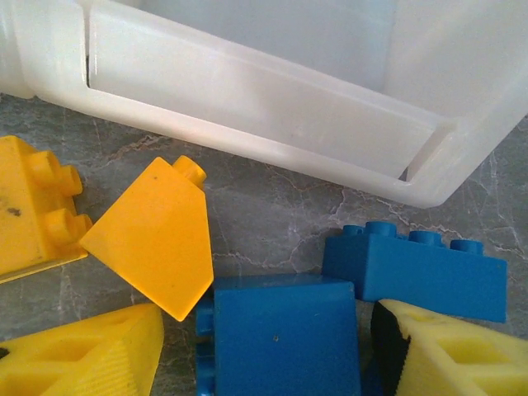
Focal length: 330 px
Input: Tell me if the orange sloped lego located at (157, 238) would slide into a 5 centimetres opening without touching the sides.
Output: Yes
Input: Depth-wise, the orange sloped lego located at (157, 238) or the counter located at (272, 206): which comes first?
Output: The orange sloped lego
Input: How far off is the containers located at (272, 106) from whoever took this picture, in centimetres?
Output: 8.5 centimetres
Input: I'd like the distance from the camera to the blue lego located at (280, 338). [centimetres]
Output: 8.3 centimetres
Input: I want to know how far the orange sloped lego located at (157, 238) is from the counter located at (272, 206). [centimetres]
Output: 5.0 centimetres
